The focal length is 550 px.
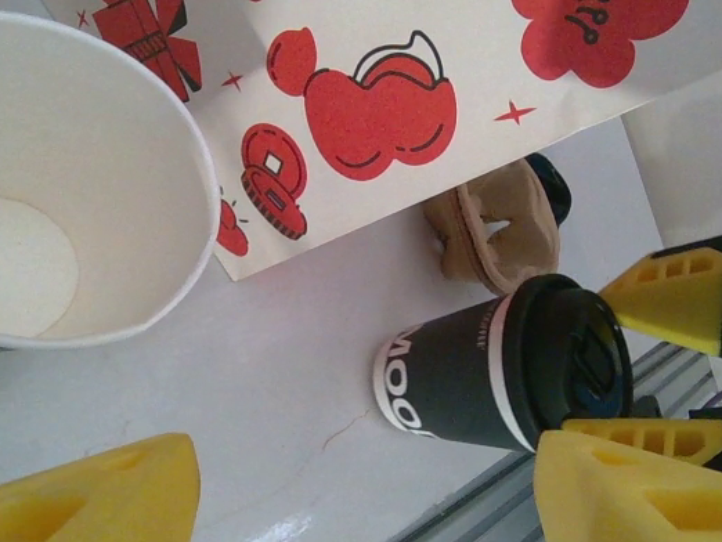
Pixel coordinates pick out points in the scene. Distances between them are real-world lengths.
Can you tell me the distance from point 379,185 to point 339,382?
0.145 m

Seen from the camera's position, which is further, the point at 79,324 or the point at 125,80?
the point at 79,324

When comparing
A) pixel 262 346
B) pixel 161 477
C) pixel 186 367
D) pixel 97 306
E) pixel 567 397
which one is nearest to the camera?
pixel 161 477

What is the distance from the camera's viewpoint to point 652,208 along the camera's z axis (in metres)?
0.741

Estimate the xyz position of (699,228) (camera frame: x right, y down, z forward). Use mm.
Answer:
(440, -55, 704)

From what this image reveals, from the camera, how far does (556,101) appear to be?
15.1cm

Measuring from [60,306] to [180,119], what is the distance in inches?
4.36

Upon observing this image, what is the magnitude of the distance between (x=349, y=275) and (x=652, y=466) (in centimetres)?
26.3

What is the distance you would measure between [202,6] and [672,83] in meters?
0.166

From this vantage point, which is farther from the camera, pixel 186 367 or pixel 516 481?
pixel 516 481

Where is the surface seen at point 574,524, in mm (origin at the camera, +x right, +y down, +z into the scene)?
(31, 37, 79)

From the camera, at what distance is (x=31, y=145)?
0.187 metres

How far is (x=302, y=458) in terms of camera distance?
0.285 m

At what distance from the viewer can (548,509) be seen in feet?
0.294

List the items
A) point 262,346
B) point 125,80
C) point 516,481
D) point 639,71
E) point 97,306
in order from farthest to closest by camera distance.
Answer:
point 516,481 > point 262,346 > point 97,306 > point 125,80 > point 639,71

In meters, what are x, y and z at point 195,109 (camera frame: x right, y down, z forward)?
(-0.072, -0.070, 0.234)

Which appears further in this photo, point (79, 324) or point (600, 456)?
point (79, 324)

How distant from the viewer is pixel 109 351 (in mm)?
234

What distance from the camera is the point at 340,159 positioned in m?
0.207

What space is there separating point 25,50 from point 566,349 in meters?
0.214

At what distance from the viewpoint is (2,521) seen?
6.7 cm

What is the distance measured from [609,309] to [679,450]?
79 mm

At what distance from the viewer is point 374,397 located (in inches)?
12.81
